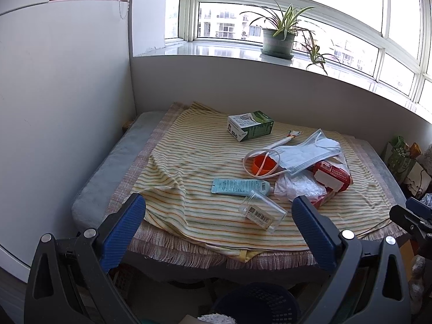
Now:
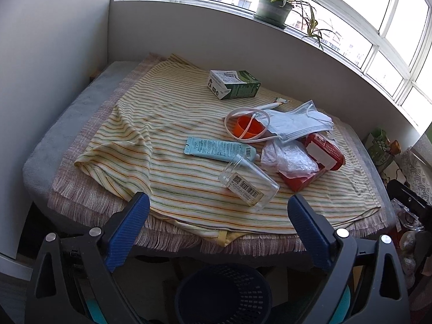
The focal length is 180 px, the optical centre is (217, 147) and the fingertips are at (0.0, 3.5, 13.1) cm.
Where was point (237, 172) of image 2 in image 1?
[252, 204]
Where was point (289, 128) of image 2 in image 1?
[298, 160]
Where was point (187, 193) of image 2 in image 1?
[215, 223]
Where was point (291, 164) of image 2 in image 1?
[299, 193]
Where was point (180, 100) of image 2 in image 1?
[205, 146]
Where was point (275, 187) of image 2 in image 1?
[283, 212]
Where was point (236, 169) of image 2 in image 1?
[252, 202]
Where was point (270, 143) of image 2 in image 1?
[282, 176]
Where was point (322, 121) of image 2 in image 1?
[329, 148]
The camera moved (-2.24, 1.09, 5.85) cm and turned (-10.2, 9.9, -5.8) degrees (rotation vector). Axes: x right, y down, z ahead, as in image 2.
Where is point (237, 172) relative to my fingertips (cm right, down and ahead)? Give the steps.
Same point in image 1: (252, 204)
Lens distortion: small
With the camera's turn undone = (252, 204) rotated by (10.2, -9.9, 5.8) degrees = (216, 171)
Disparity in x = 216 − 237 = -21 px
Pixels from centre = 216 − 217 = -1 px
Depth = (focal length × move right − pixels from centre × move ahead) / disparity = (180 × (-2.24) − (-1) × 5.85) / (-21) = (-403.2 − (-5.85)) / (-21) = -397.35 / (-21) = 18.9 cm
Right of the camera = (x − centre x) × depth / focal length = (237 − 217) × 18.9 / 180 = 2.1 cm
Down from the camera = (y − centre y) × depth / focal length = (172 − 147) × 18.9 / 180 = 2.6 cm
Offset = (right, down, depth) − fingertips = (2.1, 2.6, 18.9) − (0.0, 3.5, 13.1) = (2.1, -0.9, 5.8) cm
Is that point where the fingertips would close? no
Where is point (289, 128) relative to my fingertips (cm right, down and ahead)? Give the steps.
Same point in image 1: (298, 160)
Lens distortion: small
With the camera's turn undone = (298, 160) rotated by (10.2, -9.9, 5.8) degrees = (263, 134)
Disparity in x = 263 − 289 = -26 px
Pixels from centre = 263 − 217 = 46 px
Depth = (focal length × move right − pixels from centre × move ahead) / disparity = (180 × (-2.24) − 46 × 5.85) / (-26) = (-403.2 − 269.1) / (-26) = -672.3 / (-26) = 25.9 cm
Right of the camera ≈ 11.1 cm
Down from the camera ≈ -2.9 cm
Offset = (right, down, depth) − fingertips = (11.1, -2.9, 25.9) − (0.0, 3.5, 13.1) = (11.1, -6.4, 12.8) cm
Is that point where the fingertips would close? no
